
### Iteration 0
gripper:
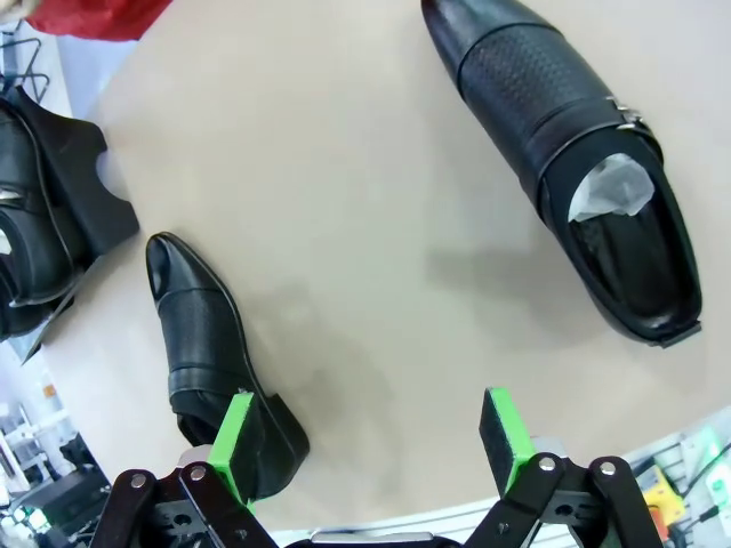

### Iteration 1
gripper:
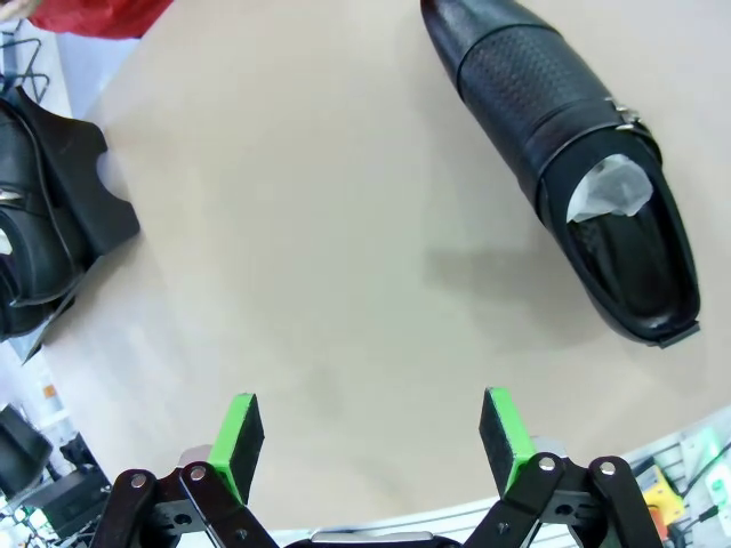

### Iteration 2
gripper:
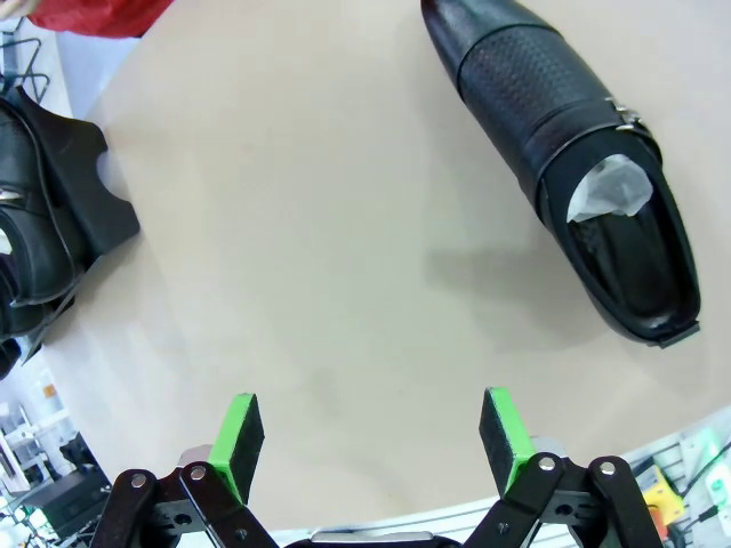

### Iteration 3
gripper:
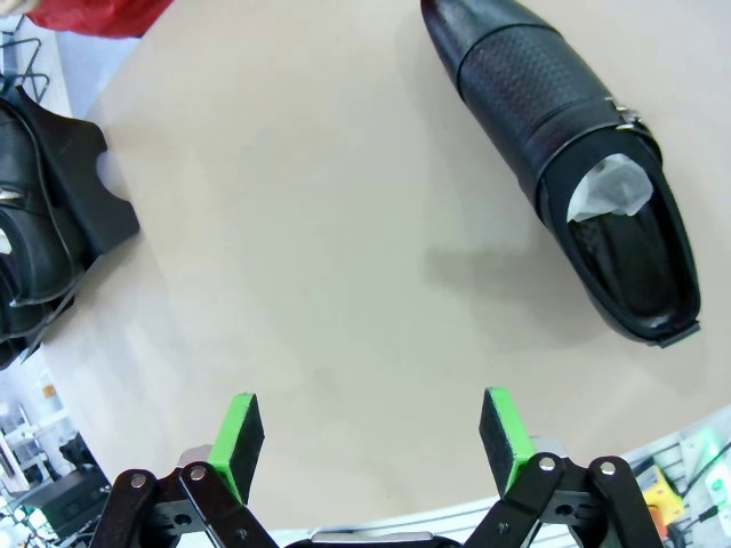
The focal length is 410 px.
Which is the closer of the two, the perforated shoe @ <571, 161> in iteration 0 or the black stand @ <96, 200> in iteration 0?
The perforated shoe

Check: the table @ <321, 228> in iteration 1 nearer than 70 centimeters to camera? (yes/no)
Yes

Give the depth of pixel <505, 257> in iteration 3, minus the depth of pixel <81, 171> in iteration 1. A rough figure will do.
-9 centimeters

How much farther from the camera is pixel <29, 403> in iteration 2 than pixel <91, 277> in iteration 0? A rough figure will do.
231 centimeters

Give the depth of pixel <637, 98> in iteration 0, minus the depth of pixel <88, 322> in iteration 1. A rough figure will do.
-29 centimeters

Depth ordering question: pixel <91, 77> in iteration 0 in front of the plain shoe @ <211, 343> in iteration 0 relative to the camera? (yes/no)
No

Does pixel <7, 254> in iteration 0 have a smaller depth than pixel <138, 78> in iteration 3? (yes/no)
Yes

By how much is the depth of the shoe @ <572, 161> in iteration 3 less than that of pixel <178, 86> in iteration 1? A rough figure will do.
19 centimeters

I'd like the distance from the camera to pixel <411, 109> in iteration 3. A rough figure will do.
29 centimeters

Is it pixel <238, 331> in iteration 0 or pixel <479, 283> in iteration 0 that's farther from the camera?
Pixel <238, 331> in iteration 0

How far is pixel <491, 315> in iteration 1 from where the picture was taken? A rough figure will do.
30 centimeters

